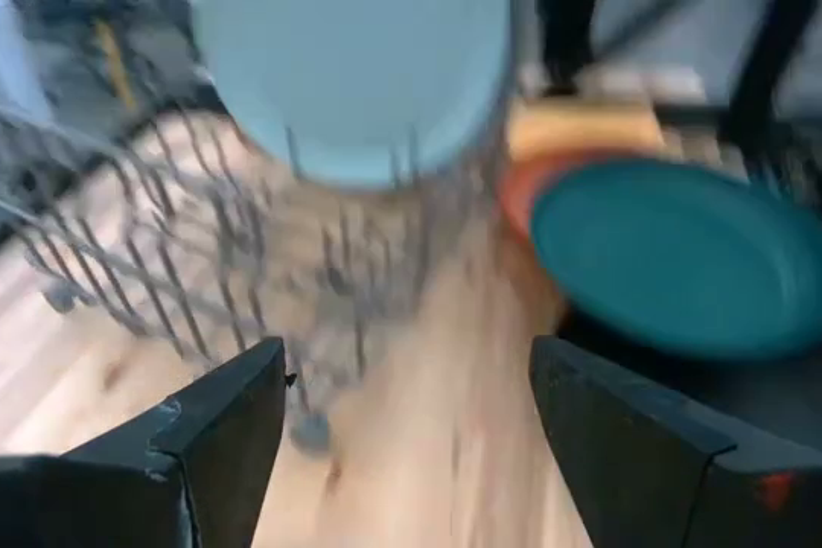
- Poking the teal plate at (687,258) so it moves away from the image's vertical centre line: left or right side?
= left
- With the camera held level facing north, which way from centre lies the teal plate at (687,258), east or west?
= east
